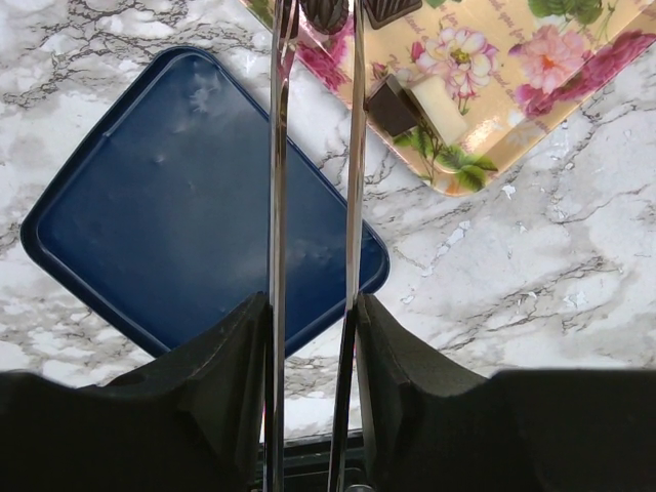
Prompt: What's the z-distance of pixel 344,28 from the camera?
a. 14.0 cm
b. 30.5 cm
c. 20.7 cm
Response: c. 20.7 cm

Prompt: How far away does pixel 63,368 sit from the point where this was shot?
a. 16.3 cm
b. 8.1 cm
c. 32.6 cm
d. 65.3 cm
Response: c. 32.6 cm

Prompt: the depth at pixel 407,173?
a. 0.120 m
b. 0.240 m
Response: b. 0.240 m

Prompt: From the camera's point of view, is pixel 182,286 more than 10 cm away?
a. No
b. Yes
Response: b. Yes

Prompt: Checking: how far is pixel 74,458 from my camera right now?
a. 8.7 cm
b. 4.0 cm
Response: b. 4.0 cm

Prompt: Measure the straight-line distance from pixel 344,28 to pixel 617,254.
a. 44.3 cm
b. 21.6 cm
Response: b. 21.6 cm

